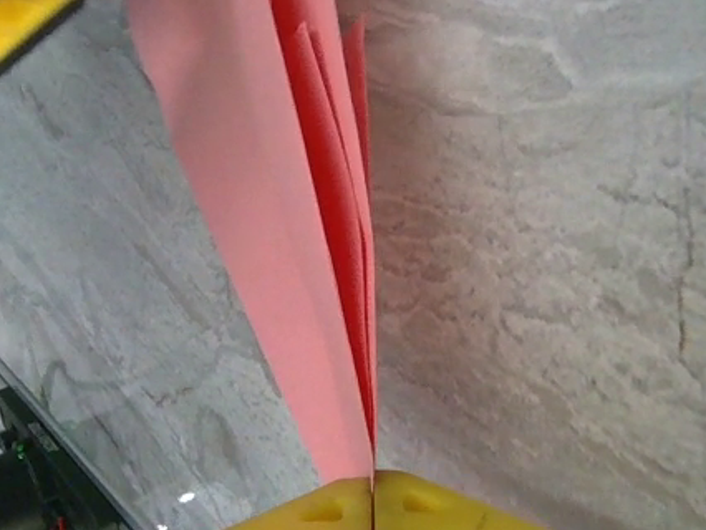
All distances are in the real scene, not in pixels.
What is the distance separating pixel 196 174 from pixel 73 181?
4.13 inches

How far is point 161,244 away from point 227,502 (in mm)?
84

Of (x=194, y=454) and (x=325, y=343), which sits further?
(x=194, y=454)

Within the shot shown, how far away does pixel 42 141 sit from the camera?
0.840 feet

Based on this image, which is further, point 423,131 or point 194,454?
point 194,454

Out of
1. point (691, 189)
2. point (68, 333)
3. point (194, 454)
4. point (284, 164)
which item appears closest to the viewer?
point (691, 189)

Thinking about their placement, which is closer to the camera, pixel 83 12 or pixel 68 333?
pixel 83 12

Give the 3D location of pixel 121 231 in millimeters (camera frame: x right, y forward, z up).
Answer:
(-76, 213, 11)

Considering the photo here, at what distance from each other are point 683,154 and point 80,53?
18.6 centimetres

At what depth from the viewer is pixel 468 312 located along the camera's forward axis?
0.343 feet

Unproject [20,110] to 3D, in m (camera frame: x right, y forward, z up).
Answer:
(-0.136, 0.266, 0.064)

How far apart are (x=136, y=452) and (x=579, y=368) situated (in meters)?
0.224

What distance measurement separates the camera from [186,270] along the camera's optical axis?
0.600 feet

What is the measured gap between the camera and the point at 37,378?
38.3cm

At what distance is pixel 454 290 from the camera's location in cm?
10.6

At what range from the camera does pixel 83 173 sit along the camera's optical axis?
9.00 inches

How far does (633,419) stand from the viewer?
8.6cm

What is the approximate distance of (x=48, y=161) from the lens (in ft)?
0.838

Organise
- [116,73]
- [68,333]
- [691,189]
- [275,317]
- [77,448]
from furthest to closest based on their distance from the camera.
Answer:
[77,448]
[68,333]
[116,73]
[275,317]
[691,189]

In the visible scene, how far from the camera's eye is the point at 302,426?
145 millimetres

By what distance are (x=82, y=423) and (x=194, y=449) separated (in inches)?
5.66

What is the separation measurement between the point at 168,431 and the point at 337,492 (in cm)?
16.3

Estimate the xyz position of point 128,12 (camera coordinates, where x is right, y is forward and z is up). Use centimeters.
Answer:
(-5.5, 15.8, 6.2)
